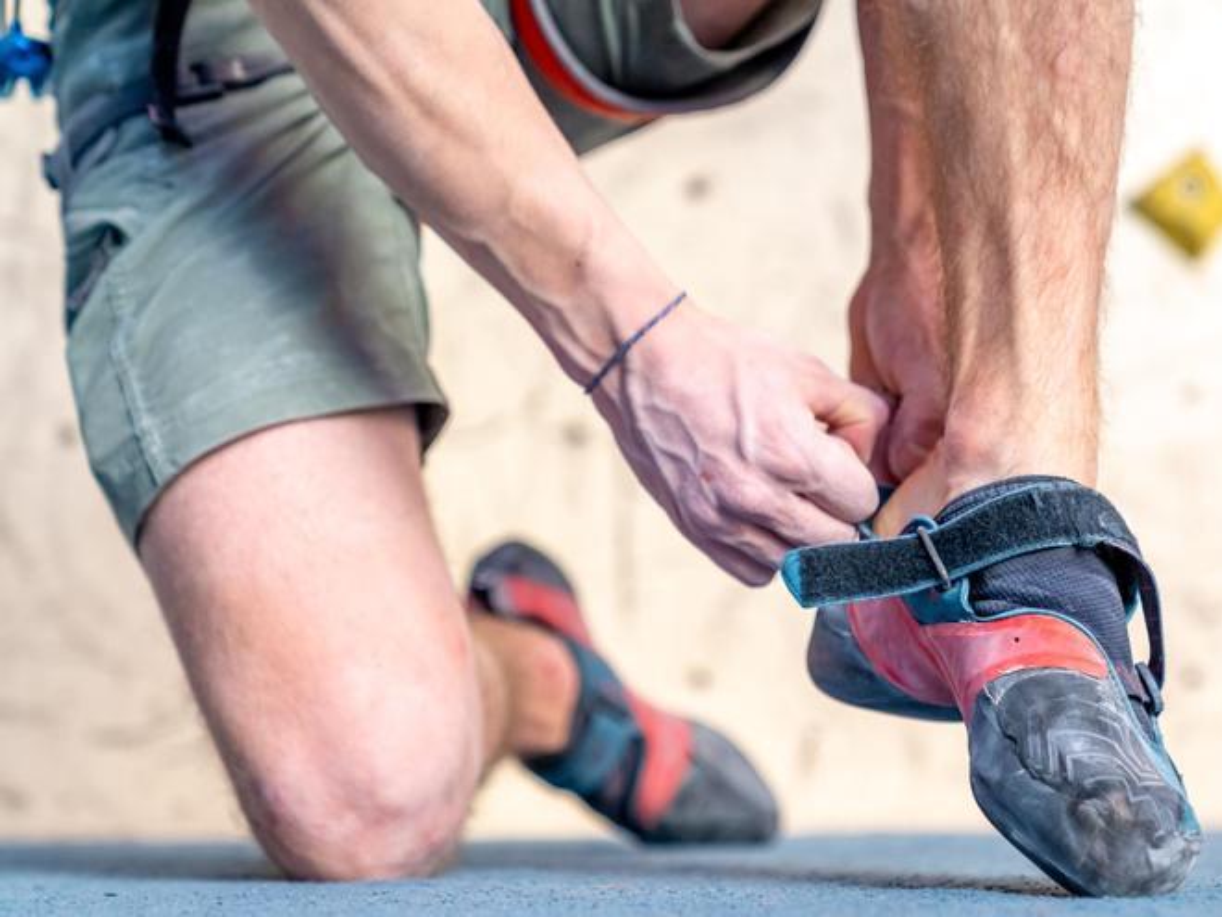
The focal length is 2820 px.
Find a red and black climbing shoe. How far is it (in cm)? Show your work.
Location: (1019, 671)
Opposite edges: (904, 534), (1185, 875)
Size in pixels = √((1185 - 904)² + (875 - 534)²) = 442 px
True size ≈ 17.9 cm
Depth = focal length × true size / size in pixels = 2820 × 17.9 / 442 = 114.2 cm
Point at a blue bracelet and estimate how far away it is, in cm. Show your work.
Location: (630, 343)
Opposite edges: (584, 391), (687, 293)
Size in pixels = √((687 - 584)² + (391 - 293)²) = 142 px
True size ≈ 6.3 cm
Depth = focal length × true size / size in pixels = 2820 × 6.3 / 142 = 125.1 cm
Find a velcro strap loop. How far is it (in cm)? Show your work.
Location: (978, 551)
Opposite edges: (782, 565), (1134, 543)
Size in pixels = √((1134 - 782)² + (565 - 543)²) = 353 px
True size ≈ 14.4 cm
Depth = focal length × true size / size in pixels = 2820 × 14.4 / 353 = 115.0 cm
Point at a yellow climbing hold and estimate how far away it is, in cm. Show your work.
Location: (1189, 204)
Opposite edges: (1189, 256), (1191, 152)
Size in pixels = √((1191 - 1189)² + (256 - 152)²) = 104 px
True size ≈ 8.1 cm
Depth = focal length × true size / size in pixels = 2820 × 8.1 / 104 = 219.6 cm
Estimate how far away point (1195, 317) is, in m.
2.183
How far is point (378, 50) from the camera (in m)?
1.213
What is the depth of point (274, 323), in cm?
139.8
